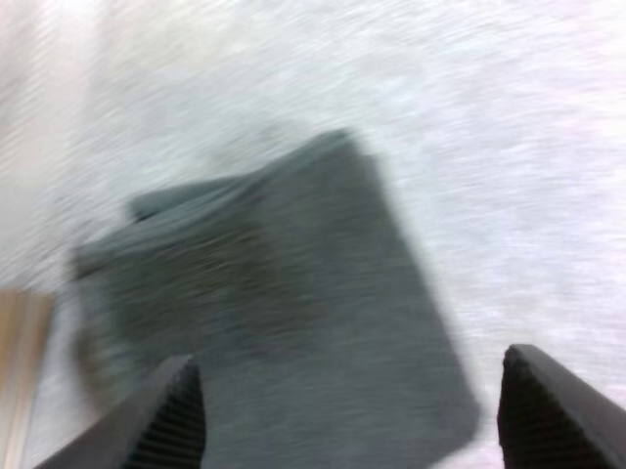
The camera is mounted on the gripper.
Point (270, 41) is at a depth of 13.5 inches.
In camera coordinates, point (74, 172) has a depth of 12.4 inches.
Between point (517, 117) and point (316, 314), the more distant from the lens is point (517, 117).
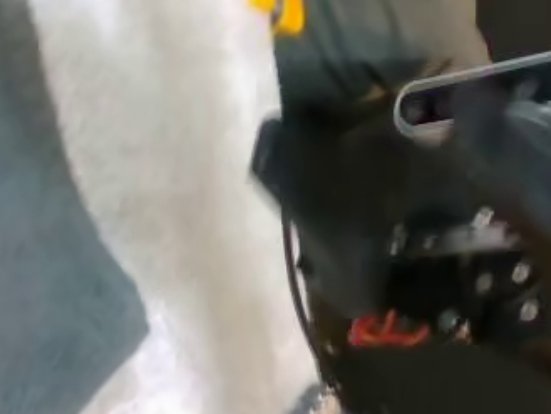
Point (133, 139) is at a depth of 17.1 inches.
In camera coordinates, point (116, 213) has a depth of 16.3 inches.
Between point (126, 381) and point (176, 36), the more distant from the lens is point (176, 36).
